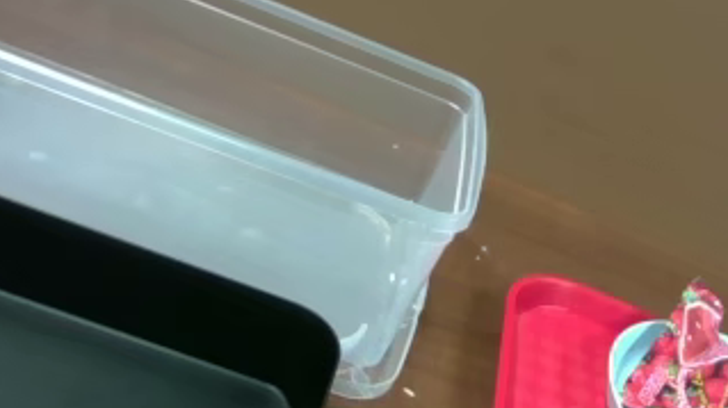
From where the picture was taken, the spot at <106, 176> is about 31.8 cm away.
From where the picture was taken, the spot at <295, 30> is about 45.5 cm away.
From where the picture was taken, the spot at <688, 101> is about 55.9 cm away.
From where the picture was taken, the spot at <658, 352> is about 41.6 cm away.
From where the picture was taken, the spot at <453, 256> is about 48.3 cm away.
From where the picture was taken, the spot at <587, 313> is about 46.2 cm away.
